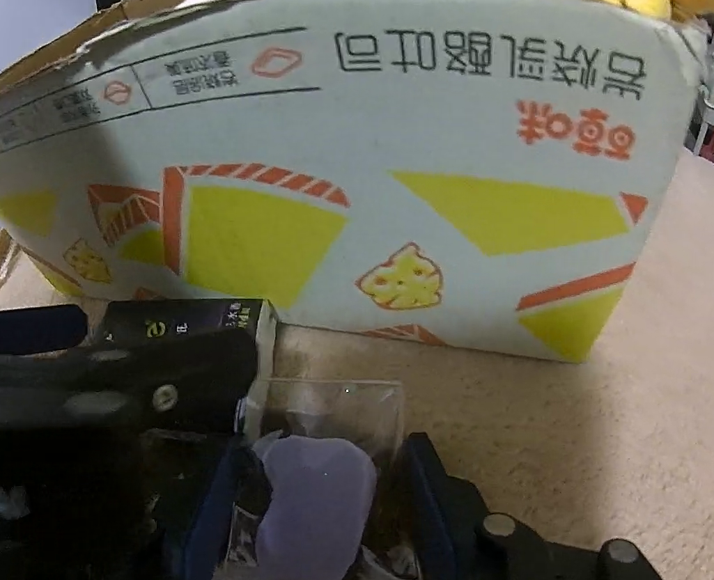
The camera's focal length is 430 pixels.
**Question:** What depth would a depth sensor at the camera report for the point at (446, 365)? Round it. Tell me briefly.
**Answer:** 14cm.

**Question:** How far away from the viewer does the point at (497, 211) sit? Round it. Answer in a sentence.
**Answer:** It's about 9cm away.

**Question:** camera to the point at (199, 92) distance pls
Round it. Tell me briefly.
**Answer:** Roughly 8cm from the viewpoint.

**Question:** The point at (681, 394) from the point at (446, 365), distance? Round it. Answer in a sentence.
**Answer:** My estimate is 9cm.

